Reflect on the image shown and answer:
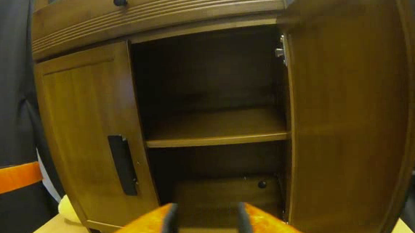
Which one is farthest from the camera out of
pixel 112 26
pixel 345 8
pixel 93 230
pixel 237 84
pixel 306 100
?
pixel 237 84

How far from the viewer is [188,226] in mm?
561

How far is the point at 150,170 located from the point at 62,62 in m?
0.311

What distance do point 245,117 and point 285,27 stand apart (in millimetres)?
297

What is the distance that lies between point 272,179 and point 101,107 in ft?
2.023

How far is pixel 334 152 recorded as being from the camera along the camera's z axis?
20.8 cm

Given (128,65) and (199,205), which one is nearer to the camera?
(128,65)

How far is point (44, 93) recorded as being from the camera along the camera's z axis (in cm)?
42.4

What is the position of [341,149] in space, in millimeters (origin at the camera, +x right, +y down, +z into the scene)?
(125, 36, 189)

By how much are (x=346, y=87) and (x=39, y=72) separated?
556 millimetres

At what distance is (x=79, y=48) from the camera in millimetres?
401

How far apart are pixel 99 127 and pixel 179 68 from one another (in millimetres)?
398

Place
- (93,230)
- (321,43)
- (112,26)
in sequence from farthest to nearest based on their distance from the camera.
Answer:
(93,230) → (112,26) → (321,43)

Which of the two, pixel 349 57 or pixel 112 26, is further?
pixel 112 26

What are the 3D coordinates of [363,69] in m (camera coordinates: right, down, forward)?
(0.112, -0.037, 0.136)

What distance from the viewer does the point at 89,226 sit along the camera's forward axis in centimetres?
51.9

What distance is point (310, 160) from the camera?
0.963ft

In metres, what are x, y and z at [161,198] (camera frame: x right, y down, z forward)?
(-0.100, 0.202, 0.468)

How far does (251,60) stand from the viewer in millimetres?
704

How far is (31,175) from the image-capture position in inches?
33.32

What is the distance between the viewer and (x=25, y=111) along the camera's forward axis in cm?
86.4

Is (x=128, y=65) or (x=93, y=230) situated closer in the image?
(x=128, y=65)

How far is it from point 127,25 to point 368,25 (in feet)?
1.233
